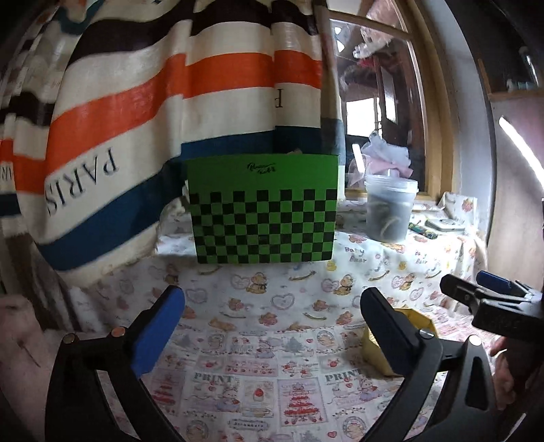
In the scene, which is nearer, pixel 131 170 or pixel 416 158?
pixel 131 170

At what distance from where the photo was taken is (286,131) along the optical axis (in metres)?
0.319

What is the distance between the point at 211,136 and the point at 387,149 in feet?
1.344

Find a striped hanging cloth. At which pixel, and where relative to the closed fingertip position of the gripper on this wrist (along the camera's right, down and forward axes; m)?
(136,102), offset (-0.186, -0.208, 0.077)

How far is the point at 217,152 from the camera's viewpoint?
0.311 m

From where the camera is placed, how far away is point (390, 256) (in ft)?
0.940

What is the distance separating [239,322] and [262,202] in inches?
7.91

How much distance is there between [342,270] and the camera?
0.288m

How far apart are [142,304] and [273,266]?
239 millimetres

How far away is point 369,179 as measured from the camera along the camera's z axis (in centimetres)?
30.2

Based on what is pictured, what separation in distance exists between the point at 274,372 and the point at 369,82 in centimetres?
100.0

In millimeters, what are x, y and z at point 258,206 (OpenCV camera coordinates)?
(-13, -23, 233)

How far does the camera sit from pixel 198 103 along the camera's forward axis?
0.274m

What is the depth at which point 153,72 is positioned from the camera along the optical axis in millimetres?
203

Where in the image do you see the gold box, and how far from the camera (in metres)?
[374, 350], 0.222 metres

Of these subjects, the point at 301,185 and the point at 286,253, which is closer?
the point at 301,185

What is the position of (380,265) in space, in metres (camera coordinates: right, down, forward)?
(0.172, 0.060, 0.292)

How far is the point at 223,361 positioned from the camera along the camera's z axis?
0.806ft

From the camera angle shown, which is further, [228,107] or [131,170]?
[228,107]
